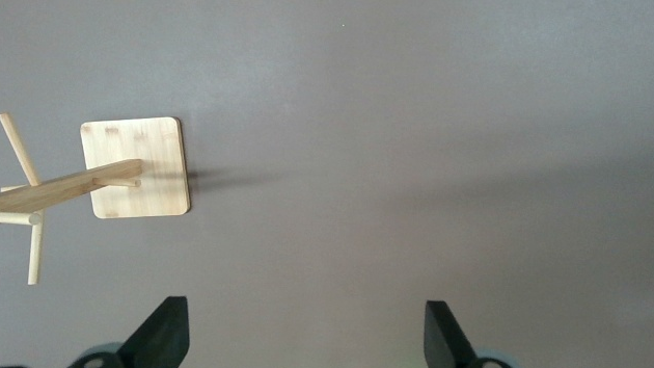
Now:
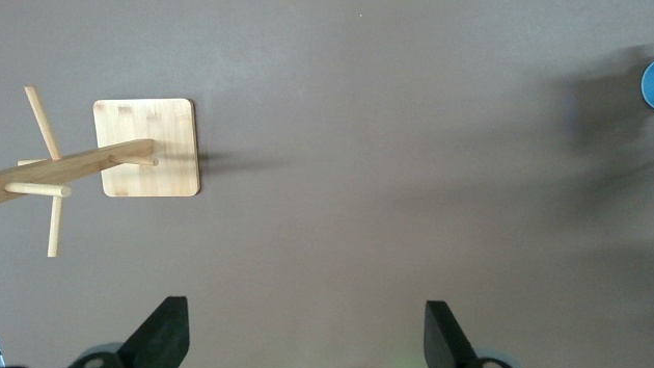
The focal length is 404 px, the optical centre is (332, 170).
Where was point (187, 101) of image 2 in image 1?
[173, 119]
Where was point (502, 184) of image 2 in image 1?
[497, 190]
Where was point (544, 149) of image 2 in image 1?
[538, 152]
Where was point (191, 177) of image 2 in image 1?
[180, 195]
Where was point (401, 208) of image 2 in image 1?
[394, 218]
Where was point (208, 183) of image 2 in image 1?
[198, 201]
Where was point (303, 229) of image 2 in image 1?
[296, 243]
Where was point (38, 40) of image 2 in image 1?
[24, 65]
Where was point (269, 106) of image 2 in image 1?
[256, 121]
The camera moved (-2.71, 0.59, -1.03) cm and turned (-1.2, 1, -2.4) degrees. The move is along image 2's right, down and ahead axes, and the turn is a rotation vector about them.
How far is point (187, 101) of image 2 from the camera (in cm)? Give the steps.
Same point in image 1: (173, 119)
Lens distortion: small
With the camera's turn undone = (173, 119) rotated by (1.2, -1, 2.4) degrees = (167, 103)
Parallax in x = 167 - 187 = -20 px
Pixels from centre = 167 - 332 = -165 px
Depth = (focal length * move right - pixels from centre * move ahead) / parallax = (404 * (-2.71) - (-165) * (-1.03)) / (-20) = (-1094.84 - 169.95) / (-20) = -1264.79 / (-20) = 63.2 cm
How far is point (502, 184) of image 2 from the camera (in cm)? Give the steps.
Same point in image 1: (497, 190)
Lens distortion: small
With the camera's turn undone = (497, 190) rotated by (1.2, -1, 2.4) degrees = (488, 188)
Parallax in x = 488 - 502 = -14 px
Pixels from centre = 488 - 332 = 156 px
Depth = (focal length * move right - pixels from centre * move ahead) / parallax = (404 * (-2.71) - 156 * (-1.03)) / (-14) = (-1094.84 - (-160.68)) / (-14) = -934.16 / (-14) = 66.7 cm
